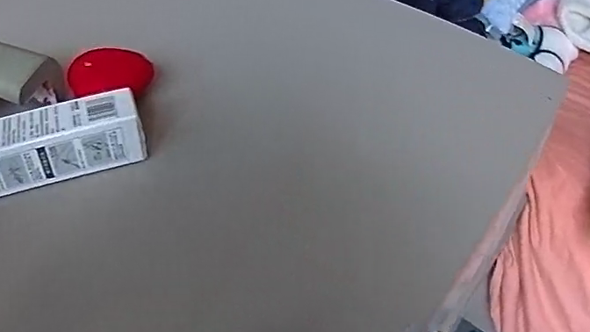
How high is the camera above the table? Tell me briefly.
It's 17.3 cm up.
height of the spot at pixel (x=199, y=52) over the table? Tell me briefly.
It's 0.0 cm up.
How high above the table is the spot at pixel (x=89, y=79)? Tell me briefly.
It's 2.1 cm up.
